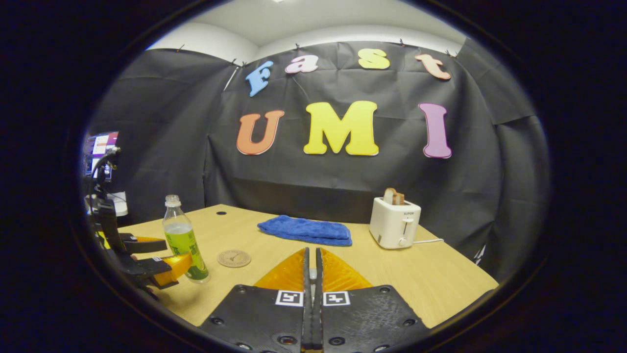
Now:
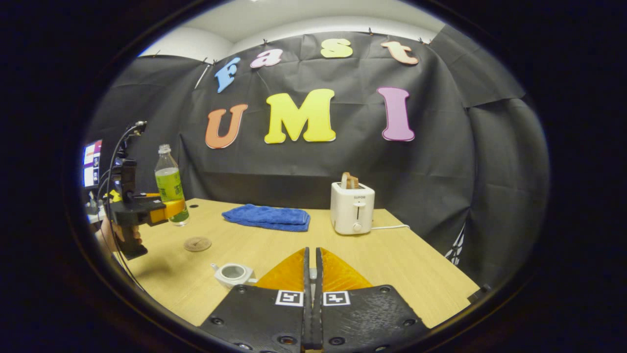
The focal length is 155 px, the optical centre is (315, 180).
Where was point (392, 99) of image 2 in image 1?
[432, 116]
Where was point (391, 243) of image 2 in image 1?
[431, 257]
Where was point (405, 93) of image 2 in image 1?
[443, 110]
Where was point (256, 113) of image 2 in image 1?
[294, 120]
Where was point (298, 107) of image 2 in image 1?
[340, 118]
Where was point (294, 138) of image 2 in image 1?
[335, 150]
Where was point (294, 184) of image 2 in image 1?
[334, 197]
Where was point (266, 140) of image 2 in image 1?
[306, 150]
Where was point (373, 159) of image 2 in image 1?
[414, 175]
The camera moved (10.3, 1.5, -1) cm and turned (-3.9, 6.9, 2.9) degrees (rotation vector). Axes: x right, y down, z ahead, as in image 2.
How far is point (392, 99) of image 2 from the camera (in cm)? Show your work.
In image 1: (432, 116)
Lens distortion: too large to triangulate
Depth by eye ~ 54.2 cm
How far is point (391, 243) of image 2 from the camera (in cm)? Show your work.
In image 1: (431, 257)
Lens distortion: too large to triangulate
Depth by eye ~ 39.6 cm
